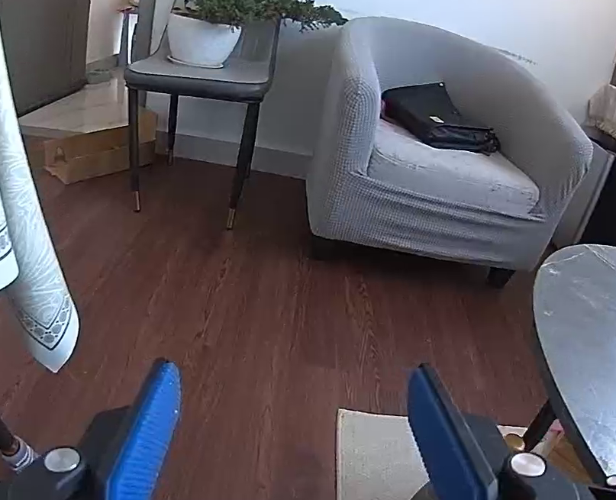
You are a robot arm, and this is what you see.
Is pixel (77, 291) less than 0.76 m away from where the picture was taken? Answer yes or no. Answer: No.
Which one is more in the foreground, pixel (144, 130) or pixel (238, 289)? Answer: Pixel (238, 289).
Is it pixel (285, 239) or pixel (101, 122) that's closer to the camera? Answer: Pixel (285, 239).
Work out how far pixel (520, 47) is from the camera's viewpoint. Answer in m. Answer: 1.48 m.
